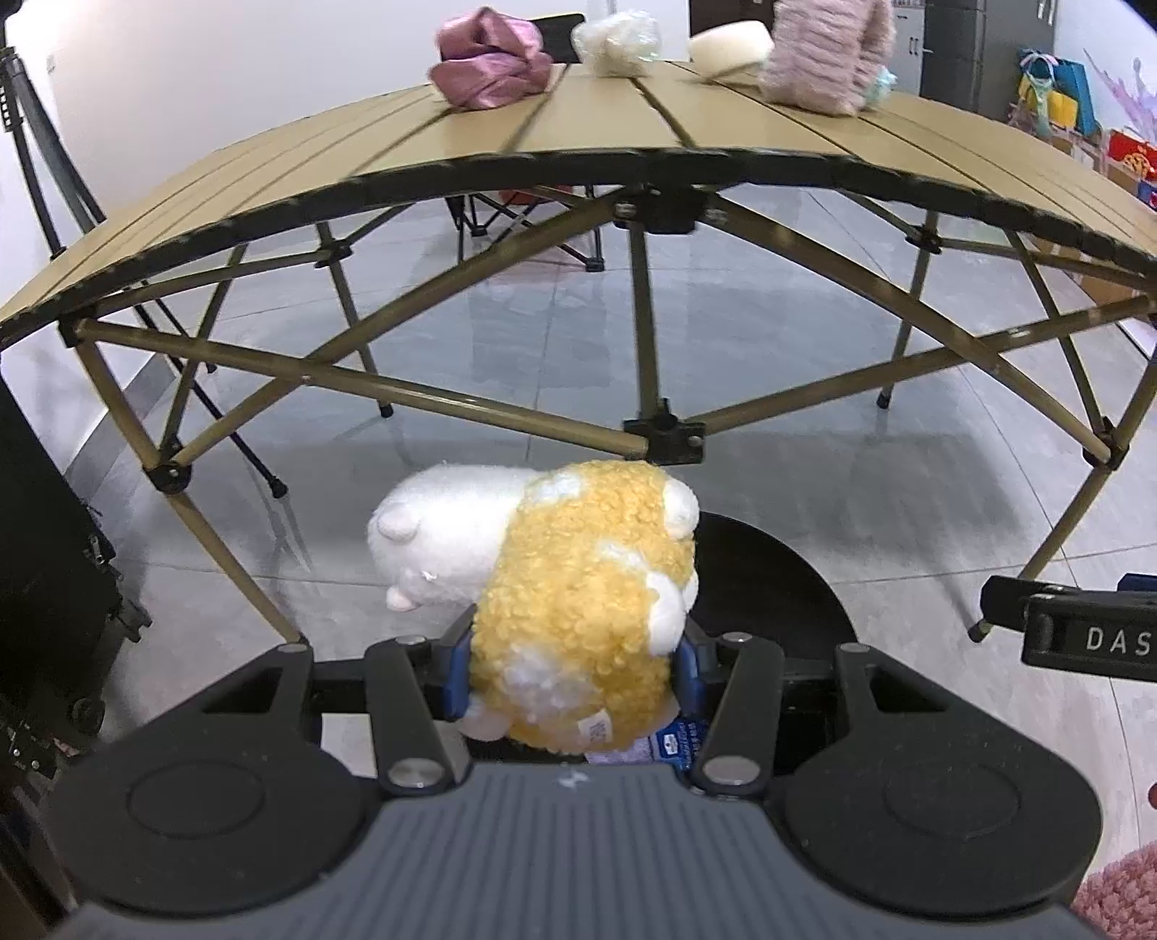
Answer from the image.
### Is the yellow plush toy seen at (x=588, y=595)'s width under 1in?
no

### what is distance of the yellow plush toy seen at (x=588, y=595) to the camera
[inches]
Roughly 4.5in.

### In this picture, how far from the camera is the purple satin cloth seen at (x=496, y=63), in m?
About 0.233m.

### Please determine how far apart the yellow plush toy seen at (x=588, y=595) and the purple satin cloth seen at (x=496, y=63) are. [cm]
Around 28.8cm.

